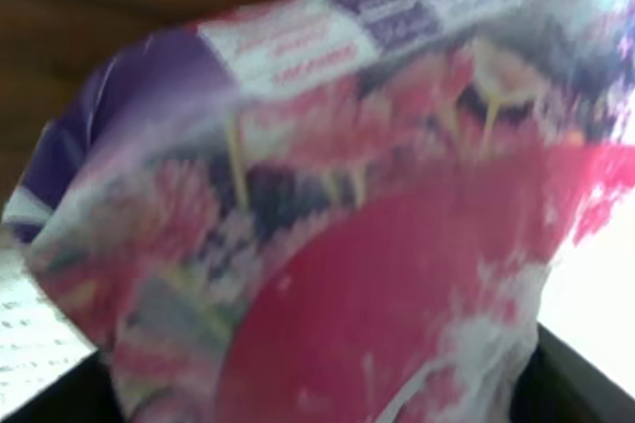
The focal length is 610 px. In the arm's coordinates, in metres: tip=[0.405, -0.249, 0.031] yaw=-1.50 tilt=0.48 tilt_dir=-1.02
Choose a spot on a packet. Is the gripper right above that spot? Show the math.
Packet: at (491, 121)
Going straight down, the gripper lands at: (327, 351)
Error right in the image ≈ 0.018 m
Error up in the image ≈ 0.038 m
Image right, in the arm's axes = (cos(yaw), sin(yaw)) = (cos(-1.50), sin(-1.50)) = (0.071, -0.997)
Image up, in the arm's axes = (-sin(yaw), cos(yaw)) = (0.997, 0.071)
Move = error right · image right + error up · image up = 0.018 · (0.071, -0.997) + 0.038 · (0.997, 0.071) = (0.039, -0.015) m
Target = tip + move = (0.405, -0.249) + (0.039, -0.015) = (0.444, -0.264) m
Length of the move = √(0.039² + (-0.015)²) = 0.042 m
Lined up (within 0.02 m)? 0.042 ≥ 0.02, so no
